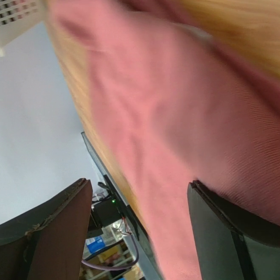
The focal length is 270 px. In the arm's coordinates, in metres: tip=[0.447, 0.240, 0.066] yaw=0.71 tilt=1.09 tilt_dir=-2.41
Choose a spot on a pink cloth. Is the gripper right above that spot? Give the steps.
Pink cloth: at (228, 127)
Going straight down, the gripper lands at: (177, 165)
Gap right in the picture ≈ 0.020 m
Gap up in the picture ≈ 0.046 m
Picture right, in the arm's axes = (cos(yaw), sin(yaw)) = (cos(0.71), sin(0.71)) = (0.758, 0.652)
Picture up, in the arm's axes = (-sin(yaw), cos(yaw)) = (-0.652, 0.758)
Move = gap right * picture right + gap up * picture up = 0.020 * (0.758, 0.652) + 0.046 * (-0.652, 0.758) = (-0.015, 0.048) m
Target = tip + move = (0.447, 0.240) + (-0.015, 0.048) = (0.432, 0.288) m
Length of the move = sqrt((-0.015)^2 + 0.048^2) = 0.050 m
Lined up (within 0.02 m)? 0.050 >= 0.02, so no
